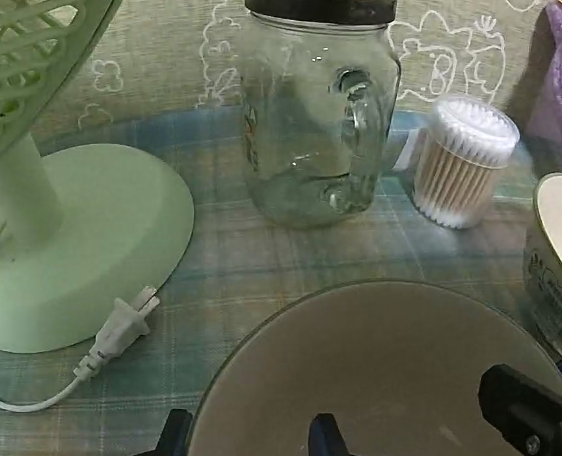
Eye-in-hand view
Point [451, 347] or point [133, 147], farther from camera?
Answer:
Point [133, 147]
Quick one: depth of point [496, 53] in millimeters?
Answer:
303 mm
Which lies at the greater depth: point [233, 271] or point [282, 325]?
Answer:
Point [233, 271]
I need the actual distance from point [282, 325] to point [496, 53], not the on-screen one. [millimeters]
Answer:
334 mm
